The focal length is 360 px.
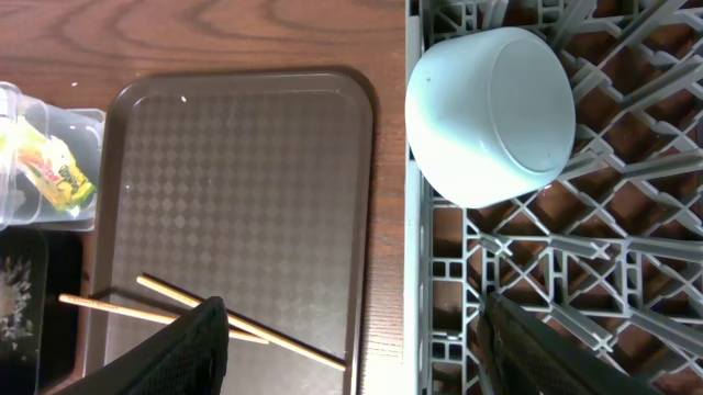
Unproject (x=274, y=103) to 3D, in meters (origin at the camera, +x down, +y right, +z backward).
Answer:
(-0.093, -0.075, -0.361)

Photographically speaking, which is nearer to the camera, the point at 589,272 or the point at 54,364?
the point at 589,272

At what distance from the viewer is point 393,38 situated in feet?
1.102

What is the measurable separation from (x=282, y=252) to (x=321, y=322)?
0.075 m

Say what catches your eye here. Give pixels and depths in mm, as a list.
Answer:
- light blue bowl (490, 110): 195 mm

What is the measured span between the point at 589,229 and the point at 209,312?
295 millimetres

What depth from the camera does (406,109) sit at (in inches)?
8.87

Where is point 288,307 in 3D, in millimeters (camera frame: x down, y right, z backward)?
(108, -57, -342)

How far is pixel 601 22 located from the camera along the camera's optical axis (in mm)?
275

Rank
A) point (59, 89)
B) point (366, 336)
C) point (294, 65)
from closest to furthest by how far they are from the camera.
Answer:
1. point (366, 336)
2. point (294, 65)
3. point (59, 89)

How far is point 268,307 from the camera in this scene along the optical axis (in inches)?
13.66

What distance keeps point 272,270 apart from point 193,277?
0.090m

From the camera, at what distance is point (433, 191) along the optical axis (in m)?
0.301

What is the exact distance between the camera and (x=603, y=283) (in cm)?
26.3

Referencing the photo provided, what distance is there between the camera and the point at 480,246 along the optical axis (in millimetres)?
292

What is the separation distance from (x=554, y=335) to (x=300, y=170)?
0.974 ft

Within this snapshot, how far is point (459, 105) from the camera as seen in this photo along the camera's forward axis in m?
0.201

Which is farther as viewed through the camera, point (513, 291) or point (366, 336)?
point (366, 336)
